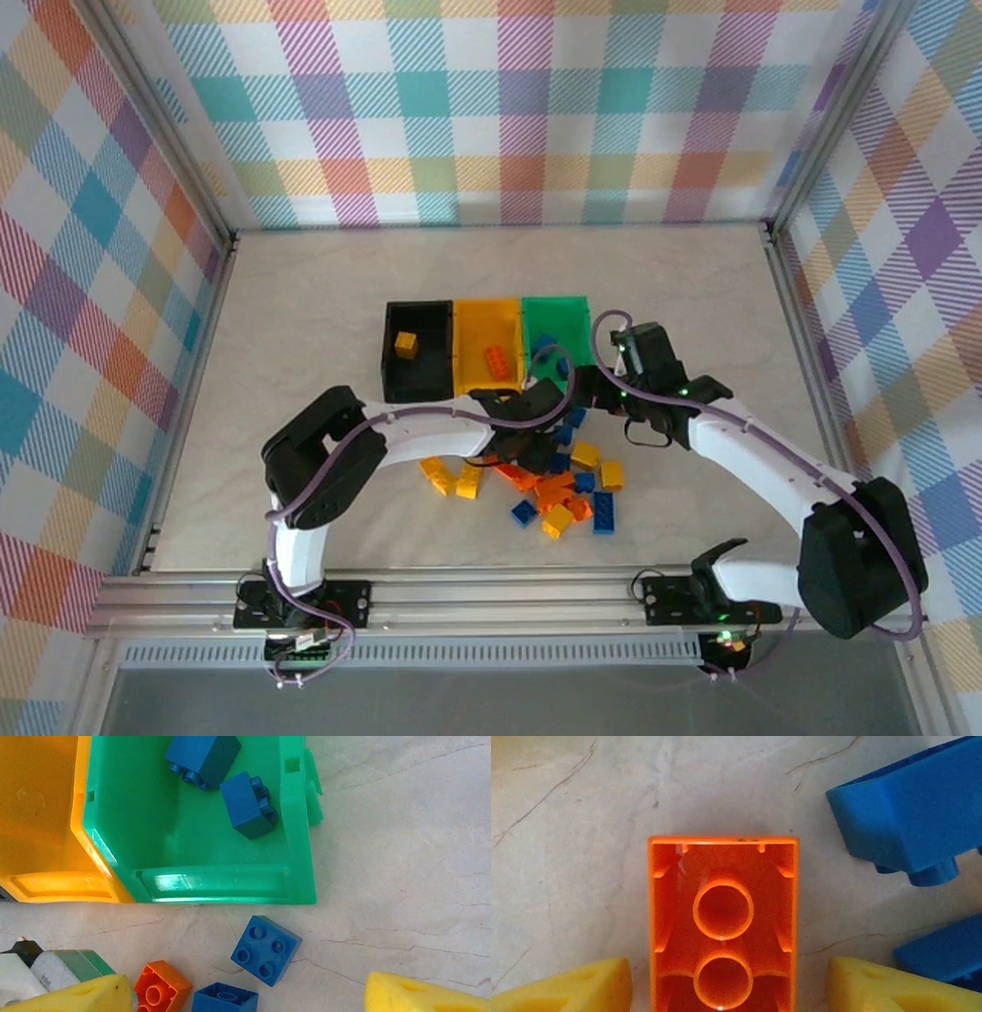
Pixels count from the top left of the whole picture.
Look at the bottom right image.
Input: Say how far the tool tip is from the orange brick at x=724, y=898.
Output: Approximately 0.023 m
